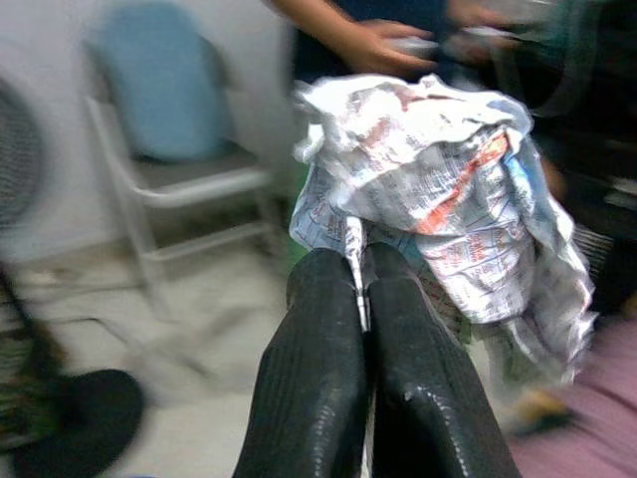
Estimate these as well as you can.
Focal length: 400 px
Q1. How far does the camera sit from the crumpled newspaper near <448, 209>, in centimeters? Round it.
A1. 11 centimeters

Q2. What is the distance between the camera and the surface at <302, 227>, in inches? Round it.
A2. 5 inches

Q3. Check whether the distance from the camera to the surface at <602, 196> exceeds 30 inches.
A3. Yes

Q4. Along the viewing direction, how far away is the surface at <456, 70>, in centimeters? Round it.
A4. 89 centimeters

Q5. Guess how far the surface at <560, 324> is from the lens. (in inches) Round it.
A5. 5 inches

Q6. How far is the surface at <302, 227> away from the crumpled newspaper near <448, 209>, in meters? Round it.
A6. 0.04 meters

